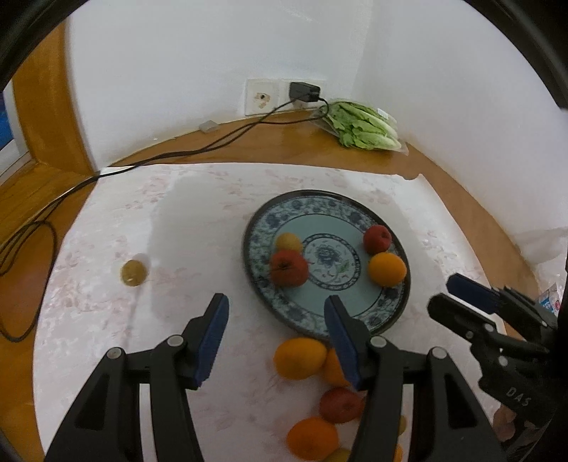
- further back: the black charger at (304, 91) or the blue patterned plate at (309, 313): the black charger
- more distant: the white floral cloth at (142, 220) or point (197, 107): point (197, 107)
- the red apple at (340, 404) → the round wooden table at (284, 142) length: 39.4 cm
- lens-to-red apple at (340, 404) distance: 11.2 cm
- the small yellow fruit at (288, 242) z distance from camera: 19.3 cm
